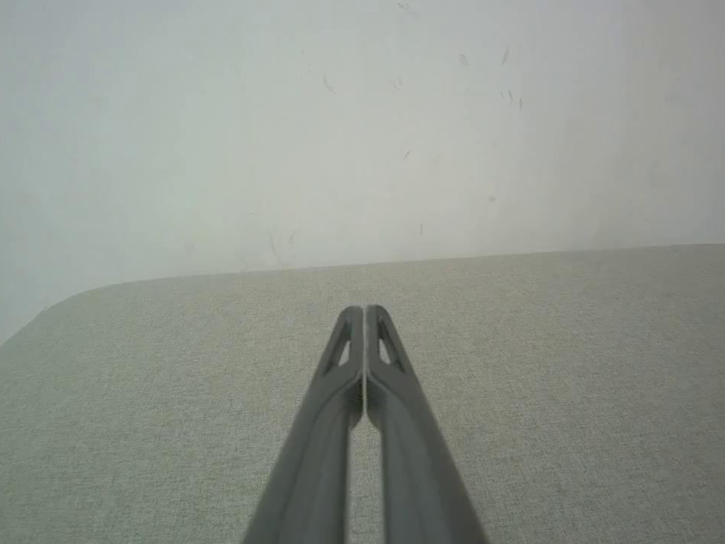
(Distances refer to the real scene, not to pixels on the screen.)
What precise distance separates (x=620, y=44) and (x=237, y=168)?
631 mm

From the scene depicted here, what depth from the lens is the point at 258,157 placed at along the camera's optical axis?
59.5cm

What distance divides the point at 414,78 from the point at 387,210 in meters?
0.21

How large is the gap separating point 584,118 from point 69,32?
0.78 m

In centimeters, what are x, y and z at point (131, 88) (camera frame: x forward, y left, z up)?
(53.8, 33.6, 26.8)

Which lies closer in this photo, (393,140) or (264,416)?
(264,416)

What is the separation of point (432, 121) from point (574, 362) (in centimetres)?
42.5

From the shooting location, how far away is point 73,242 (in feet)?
2.11

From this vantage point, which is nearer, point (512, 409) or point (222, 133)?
point (512, 409)

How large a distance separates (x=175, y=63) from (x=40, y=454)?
1.646 ft

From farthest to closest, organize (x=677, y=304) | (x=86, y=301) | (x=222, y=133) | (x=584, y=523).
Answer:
(x=222, y=133) → (x=86, y=301) → (x=677, y=304) → (x=584, y=523)

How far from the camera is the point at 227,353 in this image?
1.156 feet

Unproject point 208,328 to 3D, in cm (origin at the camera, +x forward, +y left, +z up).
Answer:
(39.8, 16.0, -5.9)

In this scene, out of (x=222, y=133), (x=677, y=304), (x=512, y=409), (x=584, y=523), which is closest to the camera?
(x=584, y=523)

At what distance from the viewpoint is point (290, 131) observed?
57.8 centimetres

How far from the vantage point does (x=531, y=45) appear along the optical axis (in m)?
0.54

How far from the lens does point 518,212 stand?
662mm

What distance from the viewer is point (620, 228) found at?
688 millimetres

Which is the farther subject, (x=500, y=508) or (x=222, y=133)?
(x=222, y=133)

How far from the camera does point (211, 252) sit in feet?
2.19

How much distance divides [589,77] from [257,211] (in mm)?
580

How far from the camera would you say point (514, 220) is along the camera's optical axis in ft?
2.19

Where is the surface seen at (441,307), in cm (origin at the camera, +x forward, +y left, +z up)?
(39.3, -8.3, -3.7)
